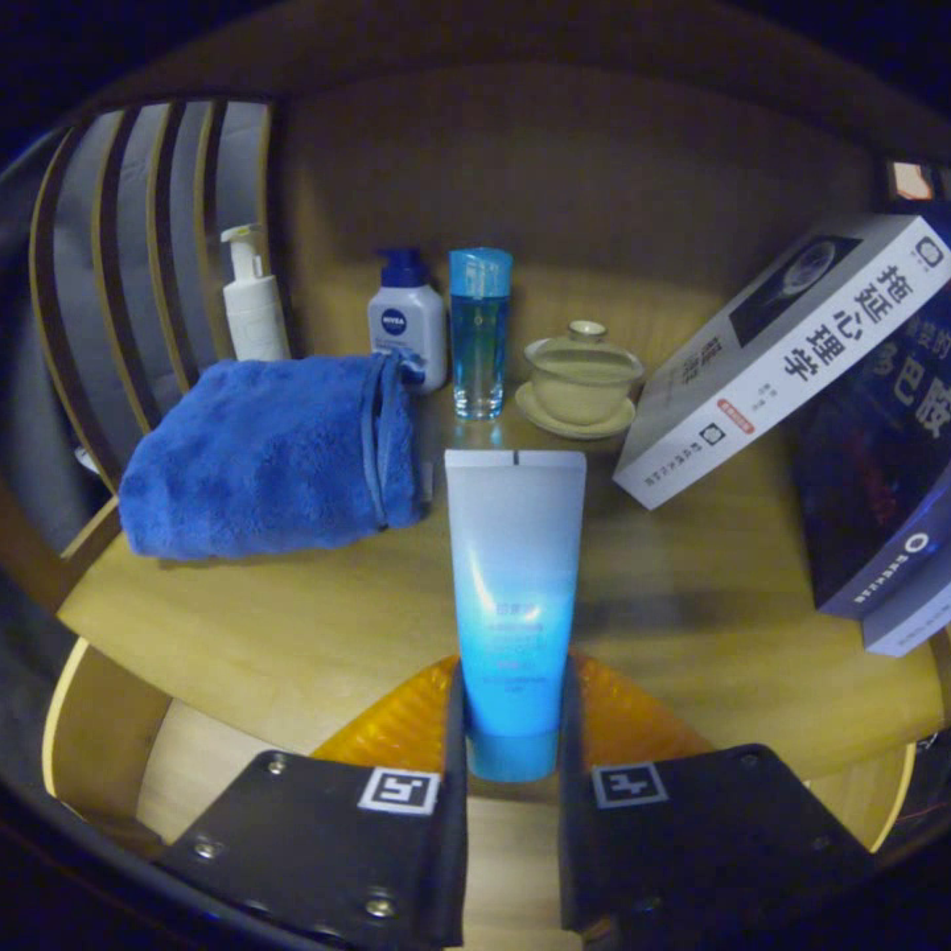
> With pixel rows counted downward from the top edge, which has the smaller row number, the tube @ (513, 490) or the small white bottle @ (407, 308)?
The small white bottle
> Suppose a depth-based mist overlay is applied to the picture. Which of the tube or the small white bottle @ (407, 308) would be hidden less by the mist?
The tube
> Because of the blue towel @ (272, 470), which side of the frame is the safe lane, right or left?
Right
